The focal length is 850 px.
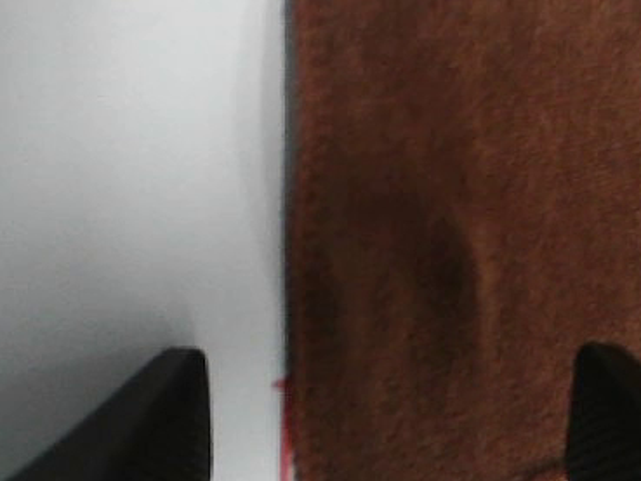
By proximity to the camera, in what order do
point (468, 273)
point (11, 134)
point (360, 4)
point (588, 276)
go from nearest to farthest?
1. point (11, 134)
2. point (360, 4)
3. point (468, 273)
4. point (588, 276)

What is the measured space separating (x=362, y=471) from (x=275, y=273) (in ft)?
0.135

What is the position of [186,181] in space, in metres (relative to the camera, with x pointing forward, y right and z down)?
(0.124, -0.019, -0.009)

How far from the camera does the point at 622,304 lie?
0.612 ft

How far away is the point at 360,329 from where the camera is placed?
146mm

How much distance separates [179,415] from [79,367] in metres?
0.022

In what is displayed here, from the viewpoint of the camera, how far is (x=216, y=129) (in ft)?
0.410

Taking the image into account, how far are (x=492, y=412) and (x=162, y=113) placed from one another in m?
0.090

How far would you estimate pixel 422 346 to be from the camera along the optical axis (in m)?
0.155

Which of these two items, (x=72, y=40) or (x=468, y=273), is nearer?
(x=72, y=40)

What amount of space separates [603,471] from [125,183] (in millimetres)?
72

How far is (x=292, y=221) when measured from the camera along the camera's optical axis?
0.135 m

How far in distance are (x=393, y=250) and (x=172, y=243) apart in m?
0.040

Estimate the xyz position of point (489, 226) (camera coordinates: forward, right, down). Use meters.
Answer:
(0.159, 0.032, -0.003)

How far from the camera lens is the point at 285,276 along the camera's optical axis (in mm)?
137

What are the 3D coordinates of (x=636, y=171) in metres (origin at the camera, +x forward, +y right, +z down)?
(0.181, 0.068, -0.015)

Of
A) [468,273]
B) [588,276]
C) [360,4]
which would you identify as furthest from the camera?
[588,276]

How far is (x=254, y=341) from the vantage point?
136mm

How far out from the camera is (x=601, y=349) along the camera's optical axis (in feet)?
0.374

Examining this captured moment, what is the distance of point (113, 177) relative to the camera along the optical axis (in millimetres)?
118

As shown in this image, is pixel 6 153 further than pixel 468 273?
No

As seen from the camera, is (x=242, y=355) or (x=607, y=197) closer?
(x=242, y=355)

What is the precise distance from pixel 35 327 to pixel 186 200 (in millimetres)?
26
